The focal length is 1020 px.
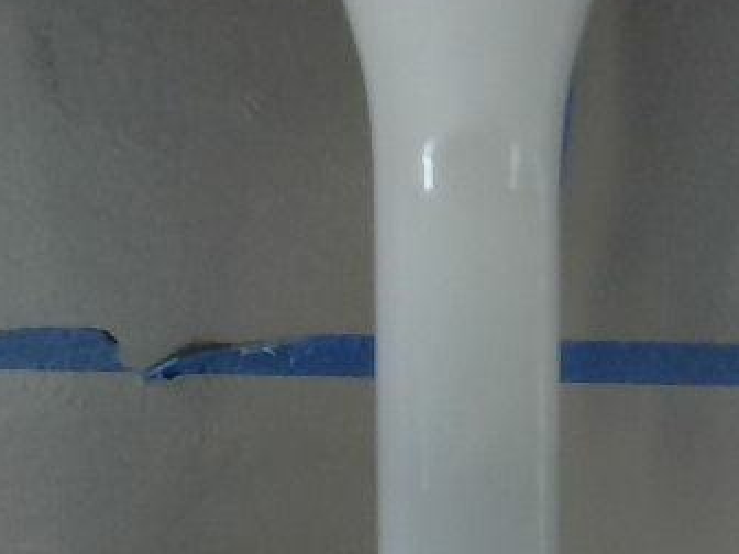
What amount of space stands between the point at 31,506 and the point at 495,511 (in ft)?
0.454

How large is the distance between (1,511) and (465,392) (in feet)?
0.475

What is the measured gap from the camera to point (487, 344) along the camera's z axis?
0.120m

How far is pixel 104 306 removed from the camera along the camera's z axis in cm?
20.6

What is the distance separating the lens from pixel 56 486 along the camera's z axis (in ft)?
0.729

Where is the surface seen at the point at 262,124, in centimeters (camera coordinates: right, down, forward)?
(-2.0, -2.8, 19.3)

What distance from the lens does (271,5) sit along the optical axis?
18.5 centimetres

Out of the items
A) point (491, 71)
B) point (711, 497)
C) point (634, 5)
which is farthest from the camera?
point (711, 497)

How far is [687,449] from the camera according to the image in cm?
21.8

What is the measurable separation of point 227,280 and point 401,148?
9.0 centimetres

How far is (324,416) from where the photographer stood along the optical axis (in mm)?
216

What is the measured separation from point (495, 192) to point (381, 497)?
0.041 meters

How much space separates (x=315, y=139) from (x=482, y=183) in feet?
0.263

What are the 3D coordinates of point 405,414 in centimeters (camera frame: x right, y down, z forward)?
(0.4, 1.7, 12.3)

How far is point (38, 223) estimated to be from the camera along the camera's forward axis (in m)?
0.200

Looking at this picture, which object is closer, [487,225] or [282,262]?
[487,225]

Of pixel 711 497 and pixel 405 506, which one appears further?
pixel 711 497

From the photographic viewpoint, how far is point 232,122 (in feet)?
0.632

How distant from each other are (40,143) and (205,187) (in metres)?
0.032

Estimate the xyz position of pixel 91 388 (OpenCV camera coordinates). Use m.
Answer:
(-0.058, 0.023, 0.213)

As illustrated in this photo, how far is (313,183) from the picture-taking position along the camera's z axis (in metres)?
0.197

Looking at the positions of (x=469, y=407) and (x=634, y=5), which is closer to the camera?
(x=469, y=407)

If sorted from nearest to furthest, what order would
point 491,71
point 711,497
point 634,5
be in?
point 491,71 < point 634,5 < point 711,497
